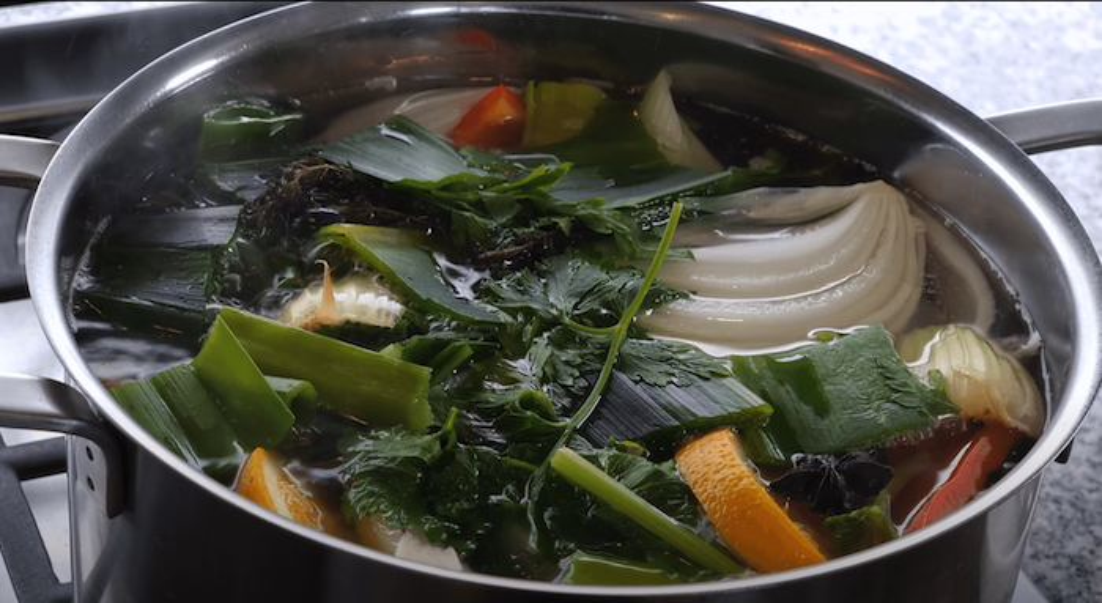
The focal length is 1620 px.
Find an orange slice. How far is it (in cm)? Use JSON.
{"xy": [743, 506], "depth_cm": 33.8}
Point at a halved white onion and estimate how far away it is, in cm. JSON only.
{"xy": [803, 279], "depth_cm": 42.3}
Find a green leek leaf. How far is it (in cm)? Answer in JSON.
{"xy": [836, 397], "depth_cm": 37.4}
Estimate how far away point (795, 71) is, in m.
0.460
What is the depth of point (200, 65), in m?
0.421
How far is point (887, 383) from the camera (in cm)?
37.9
